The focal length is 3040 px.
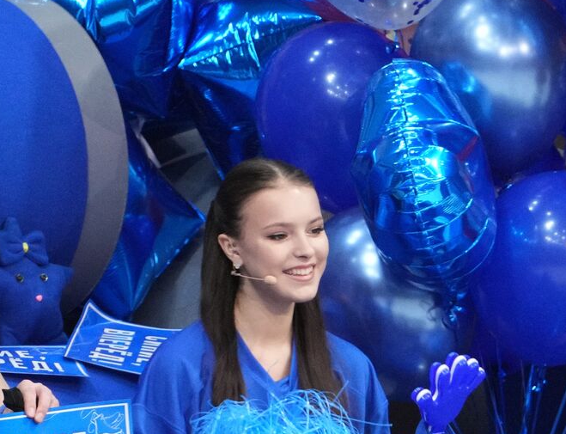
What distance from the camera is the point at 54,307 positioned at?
21.6ft

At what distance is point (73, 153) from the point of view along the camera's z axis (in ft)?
22.3

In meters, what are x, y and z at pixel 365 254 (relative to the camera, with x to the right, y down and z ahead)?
(0.16, 0.07, 5.92)

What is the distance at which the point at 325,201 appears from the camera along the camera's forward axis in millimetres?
6416

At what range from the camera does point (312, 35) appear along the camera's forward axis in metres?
6.41

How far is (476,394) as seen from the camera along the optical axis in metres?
6.99

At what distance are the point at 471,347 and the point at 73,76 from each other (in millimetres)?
1272

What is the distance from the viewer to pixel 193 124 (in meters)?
8.01

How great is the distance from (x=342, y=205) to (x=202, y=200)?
66.2 inches

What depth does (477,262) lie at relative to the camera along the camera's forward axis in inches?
224

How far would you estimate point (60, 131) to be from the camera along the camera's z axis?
6.74 metres

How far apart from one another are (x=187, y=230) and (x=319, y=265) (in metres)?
2.64

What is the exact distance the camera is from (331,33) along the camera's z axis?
6.37 metres

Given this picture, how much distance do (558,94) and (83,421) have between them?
2.11 metres

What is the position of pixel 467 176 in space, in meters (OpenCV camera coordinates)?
(0.33, -0.07, 5.52)

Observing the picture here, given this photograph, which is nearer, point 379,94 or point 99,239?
point 379,94

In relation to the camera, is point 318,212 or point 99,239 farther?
point 99,239

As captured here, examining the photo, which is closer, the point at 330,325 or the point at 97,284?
the point at 330,325

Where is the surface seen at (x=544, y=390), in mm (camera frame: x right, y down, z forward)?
(595, 394, 6923)

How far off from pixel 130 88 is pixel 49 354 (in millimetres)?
1467

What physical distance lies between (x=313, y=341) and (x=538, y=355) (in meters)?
0.86
